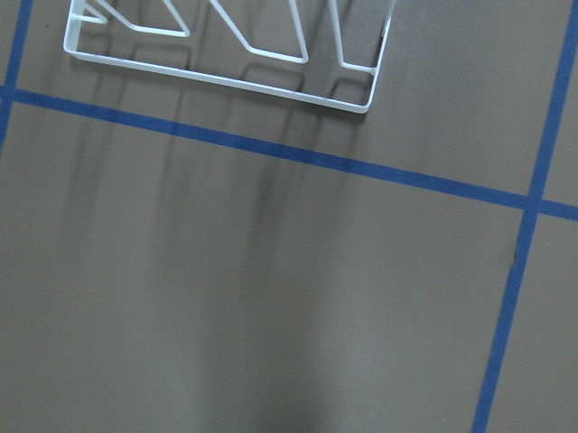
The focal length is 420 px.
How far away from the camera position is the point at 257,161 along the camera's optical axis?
0.31 meters

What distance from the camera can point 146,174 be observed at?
1.031 ft

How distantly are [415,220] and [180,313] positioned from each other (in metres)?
0.19

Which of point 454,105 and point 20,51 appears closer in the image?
point 454,105

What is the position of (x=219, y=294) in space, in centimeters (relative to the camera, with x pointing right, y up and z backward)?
(-5.2, -5.9, -31.0)

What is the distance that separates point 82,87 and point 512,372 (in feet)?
1.24

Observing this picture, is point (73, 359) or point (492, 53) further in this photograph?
point (73, 359)

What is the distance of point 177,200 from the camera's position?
12.30 inches

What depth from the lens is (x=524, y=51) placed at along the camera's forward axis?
11.42 inches

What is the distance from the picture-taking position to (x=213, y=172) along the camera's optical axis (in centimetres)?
31.0

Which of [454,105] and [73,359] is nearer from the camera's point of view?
[454,105]

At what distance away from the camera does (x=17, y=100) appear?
0.32m

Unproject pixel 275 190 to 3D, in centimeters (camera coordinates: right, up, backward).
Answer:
(-1.1, 1.8, -30.6)

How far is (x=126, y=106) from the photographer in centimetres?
31.5

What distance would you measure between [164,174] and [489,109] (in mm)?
239

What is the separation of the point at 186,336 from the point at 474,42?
0.30 metres

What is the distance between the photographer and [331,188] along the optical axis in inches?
11.90

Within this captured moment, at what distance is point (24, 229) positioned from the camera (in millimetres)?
323

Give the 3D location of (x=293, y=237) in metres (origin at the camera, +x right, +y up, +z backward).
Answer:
(0.003, -0.017, -0.305)

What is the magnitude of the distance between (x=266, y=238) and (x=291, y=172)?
52 millimetres

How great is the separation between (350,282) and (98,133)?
0.22m
